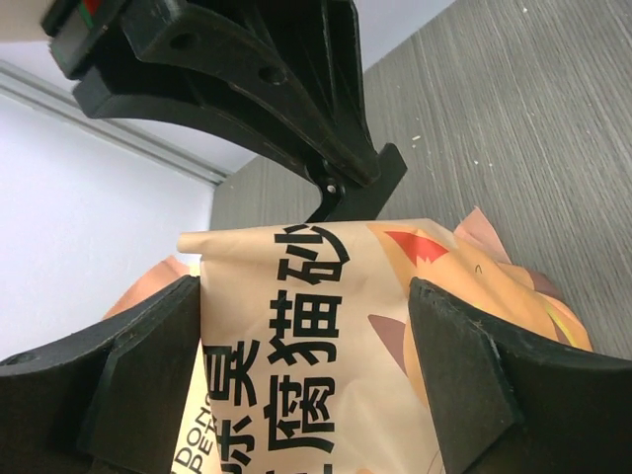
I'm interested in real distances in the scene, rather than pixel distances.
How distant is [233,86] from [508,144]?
0.239m

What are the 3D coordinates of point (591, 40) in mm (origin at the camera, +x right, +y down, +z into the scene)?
(193, -140, 271)

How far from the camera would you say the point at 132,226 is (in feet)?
1.920

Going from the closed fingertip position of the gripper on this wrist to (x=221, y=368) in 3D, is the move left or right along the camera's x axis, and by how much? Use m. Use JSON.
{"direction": "left", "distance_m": 0.030}

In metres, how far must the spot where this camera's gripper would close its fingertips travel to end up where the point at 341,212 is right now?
0.043

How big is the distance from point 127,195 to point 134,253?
0.095 m

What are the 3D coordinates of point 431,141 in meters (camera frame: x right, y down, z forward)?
(0.103, -0.088, 0.350)

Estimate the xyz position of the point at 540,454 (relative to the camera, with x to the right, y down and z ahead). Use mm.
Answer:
(41, 39, 70)

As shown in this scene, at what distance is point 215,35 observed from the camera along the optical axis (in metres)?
0.103

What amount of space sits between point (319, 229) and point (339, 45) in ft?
0.282

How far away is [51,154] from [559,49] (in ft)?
1.998

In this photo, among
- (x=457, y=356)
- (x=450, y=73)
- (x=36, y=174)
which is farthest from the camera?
(x=36, y=174)

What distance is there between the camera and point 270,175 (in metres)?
0.542

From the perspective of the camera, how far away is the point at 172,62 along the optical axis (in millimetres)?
110

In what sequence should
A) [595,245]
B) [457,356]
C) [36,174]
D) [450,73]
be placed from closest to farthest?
[457,356] < [595,245] < [450,73] < [36,174]

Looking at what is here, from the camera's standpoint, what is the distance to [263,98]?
5.39 inches

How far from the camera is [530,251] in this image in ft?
0.842

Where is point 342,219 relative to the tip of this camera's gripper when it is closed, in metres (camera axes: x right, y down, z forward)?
(0.015, -0.027, 0.027)

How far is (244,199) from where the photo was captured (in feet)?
1.896

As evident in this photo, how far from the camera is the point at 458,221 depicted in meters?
0.305

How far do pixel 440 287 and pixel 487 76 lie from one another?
0.269 m

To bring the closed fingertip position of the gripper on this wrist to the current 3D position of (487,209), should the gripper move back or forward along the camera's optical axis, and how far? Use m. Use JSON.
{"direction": "forward", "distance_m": 0.139}

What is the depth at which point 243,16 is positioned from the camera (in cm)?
11.7

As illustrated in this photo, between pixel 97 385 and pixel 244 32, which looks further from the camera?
pixel 244 32

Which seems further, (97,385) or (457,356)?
(457,356)

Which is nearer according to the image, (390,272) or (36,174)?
(390,272)

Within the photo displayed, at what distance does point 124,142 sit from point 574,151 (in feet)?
1.965
